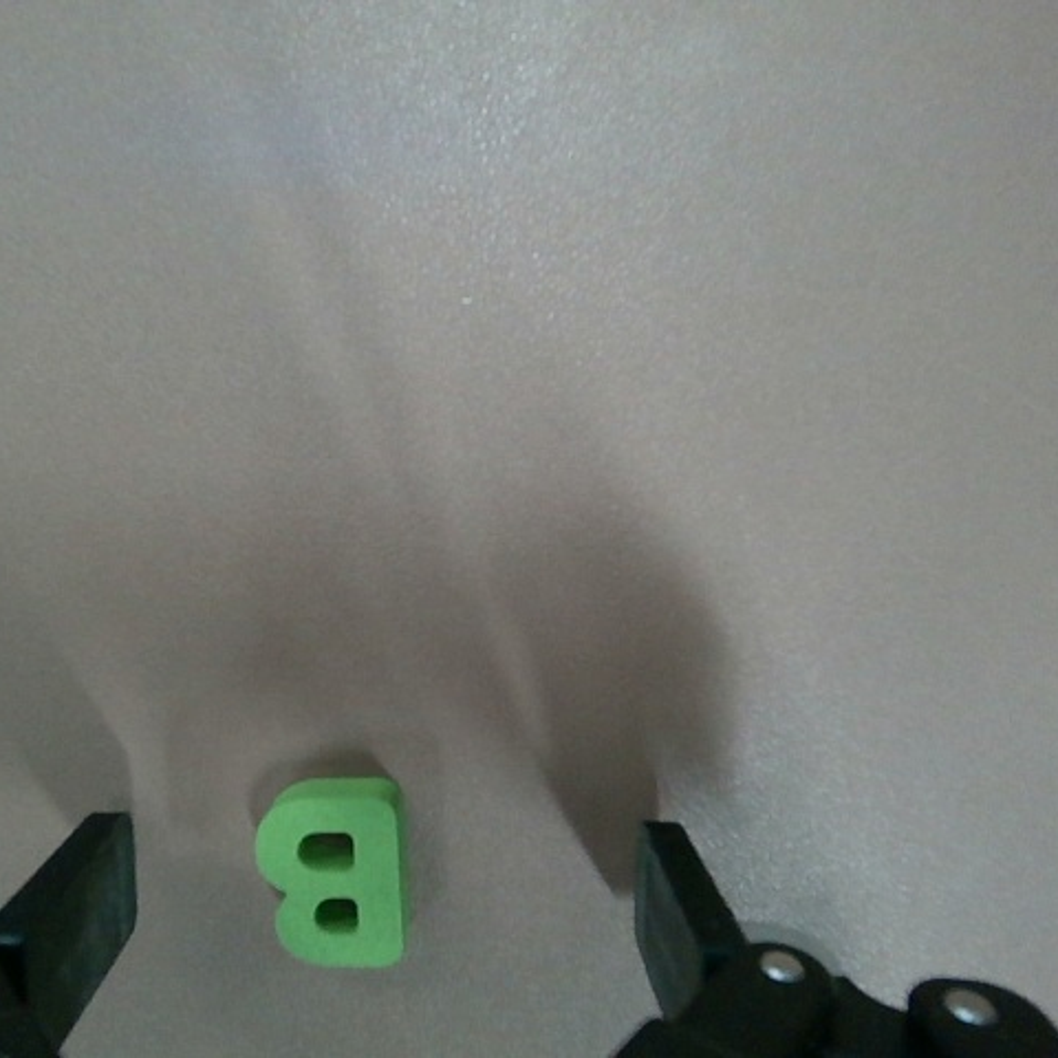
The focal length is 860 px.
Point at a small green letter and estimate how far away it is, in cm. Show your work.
Position in the image: (329, 847)
Edges: (331, 779), (331, 966)
Apparent span = 966 - 779 = 187 px
Actual span ≈ 3.3 cm
Depth = focal length · actual span / apparent span = 860 · 3.3 / 187 = 15.2 cm
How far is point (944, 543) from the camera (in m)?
0.138
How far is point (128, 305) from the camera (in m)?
0.139
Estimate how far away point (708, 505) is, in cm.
13.9
